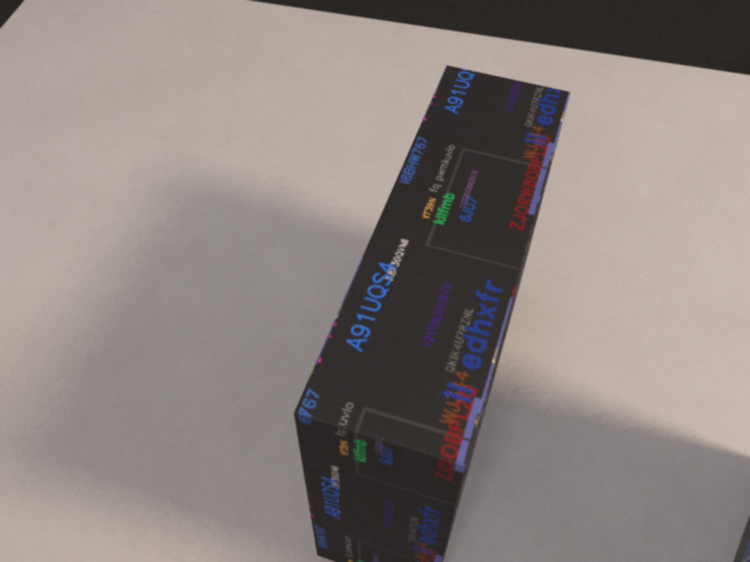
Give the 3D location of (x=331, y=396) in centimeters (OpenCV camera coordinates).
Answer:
(-1.5, 4.0, 27.1)

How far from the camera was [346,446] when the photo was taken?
0.903 ft

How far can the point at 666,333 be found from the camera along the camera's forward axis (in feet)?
1.548

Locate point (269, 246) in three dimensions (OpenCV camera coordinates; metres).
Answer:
(-0.068, -0.022, 0.509)

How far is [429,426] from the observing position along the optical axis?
0.868 feet

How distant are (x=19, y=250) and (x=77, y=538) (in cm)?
20.1

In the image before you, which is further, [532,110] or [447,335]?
[532,110]

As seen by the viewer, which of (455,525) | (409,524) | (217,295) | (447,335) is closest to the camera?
(447,335)

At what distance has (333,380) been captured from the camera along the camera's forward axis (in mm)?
275

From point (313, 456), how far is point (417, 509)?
0.045 m

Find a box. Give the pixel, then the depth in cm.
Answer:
(426, 323), 28.9 cm

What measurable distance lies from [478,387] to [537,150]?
122 mm

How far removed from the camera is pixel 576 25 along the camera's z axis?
193.2cm

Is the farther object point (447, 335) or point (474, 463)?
point (474, 463)

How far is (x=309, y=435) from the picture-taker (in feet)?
0.914

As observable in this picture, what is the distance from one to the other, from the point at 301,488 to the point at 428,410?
0.552 feet

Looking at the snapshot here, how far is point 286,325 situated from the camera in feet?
1.553

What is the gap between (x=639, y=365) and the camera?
45.8 centimetres
